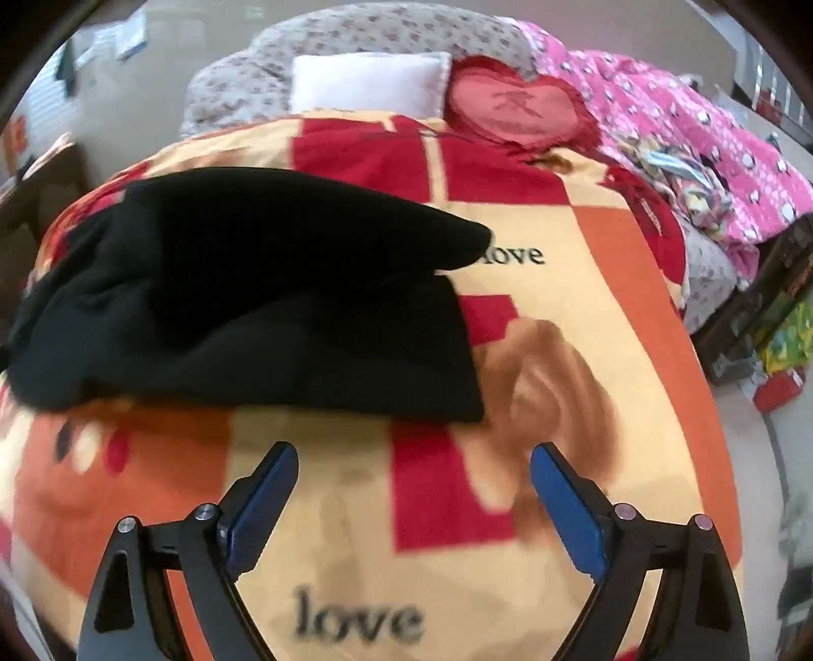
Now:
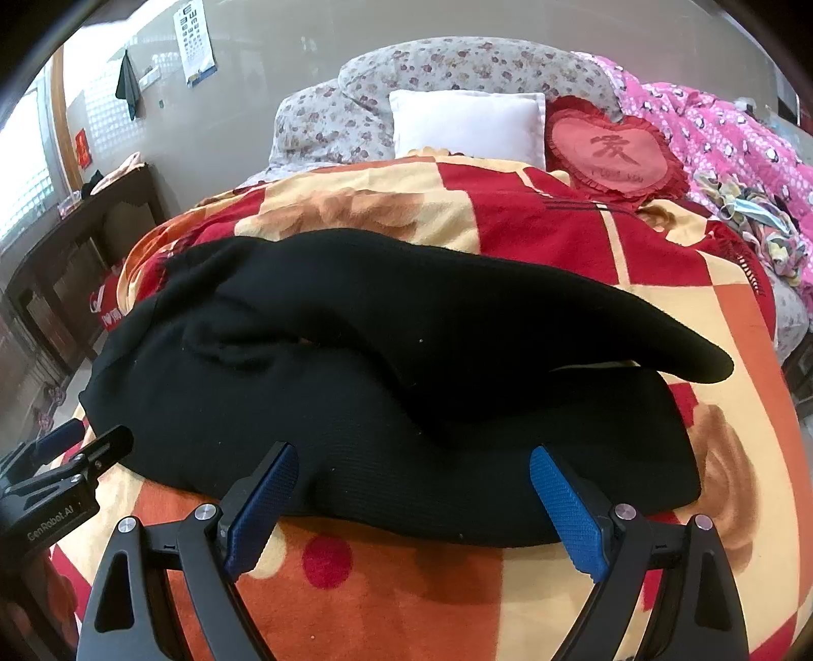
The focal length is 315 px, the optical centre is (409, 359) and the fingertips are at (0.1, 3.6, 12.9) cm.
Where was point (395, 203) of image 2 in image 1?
[225, 157]
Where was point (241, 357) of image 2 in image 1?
[97, 299]
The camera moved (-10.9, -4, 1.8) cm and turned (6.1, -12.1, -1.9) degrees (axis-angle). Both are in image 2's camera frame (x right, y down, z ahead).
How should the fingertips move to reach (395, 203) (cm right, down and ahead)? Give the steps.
Match in image 1: (225, 157)
Lens distortion: too large to triangulate
Depth by eye ≈ 26.5 cm
Right of the camera ≈ -1.3 cm
Down from the camera ≈ -14.4 cm
From the fingertips = (right, down, depth) − fingertips = (-1.3, -14.4, 26.5) − (0.1, 3.6, 12.9) = (-1.4, -18.0, 13.6) cm
Between the fingers? no
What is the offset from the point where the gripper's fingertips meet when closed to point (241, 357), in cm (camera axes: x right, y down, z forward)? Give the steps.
Match in image 1: (97, 299)
Lens distortion: too large to triangulate
Depth by eye ≈ 21.3 cm
Right of the camera ≈ -12.7 cm
Down from the camera ≈ -0.1 cm
From the fingertips = (right, down, depth) − fingertips = (-12.7, -0.1, 21.3) − (0.1, 3.6, 12.9) = (-12.8, -3.7, 8.4) cm
Between the fingers? no
